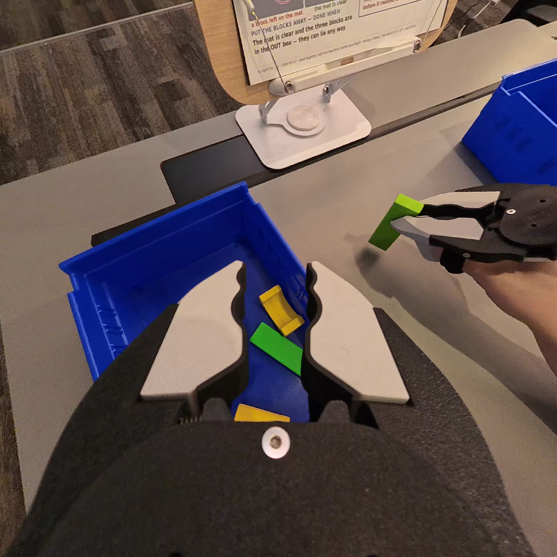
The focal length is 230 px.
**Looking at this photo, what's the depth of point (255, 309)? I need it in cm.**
32.6 cm.

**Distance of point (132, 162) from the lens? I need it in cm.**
40.9 cm.

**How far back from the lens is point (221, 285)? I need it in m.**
0.105 m.

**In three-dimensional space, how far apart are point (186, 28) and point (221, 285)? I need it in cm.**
258.4 cm.

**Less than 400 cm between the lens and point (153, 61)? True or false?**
True.

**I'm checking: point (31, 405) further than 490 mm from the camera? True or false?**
False.

